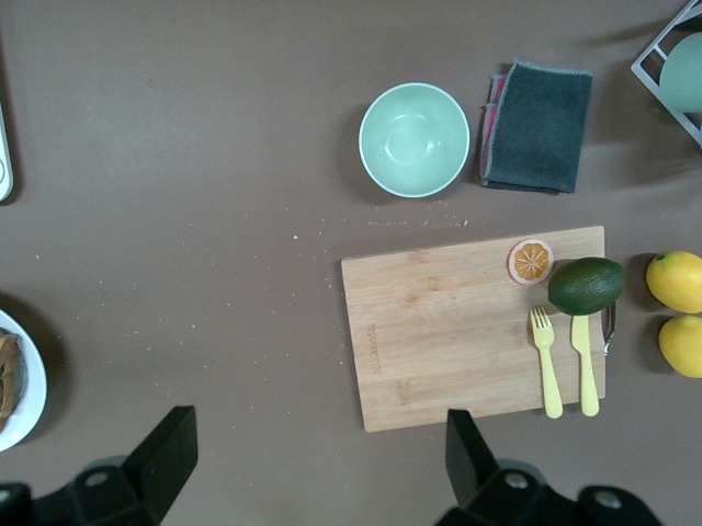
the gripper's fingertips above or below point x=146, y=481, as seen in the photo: above
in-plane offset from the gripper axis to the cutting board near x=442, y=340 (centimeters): right by 13, down by 8
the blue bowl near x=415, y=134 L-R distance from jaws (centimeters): right by 9
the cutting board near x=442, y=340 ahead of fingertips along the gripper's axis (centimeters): 37
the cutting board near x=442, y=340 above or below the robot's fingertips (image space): above
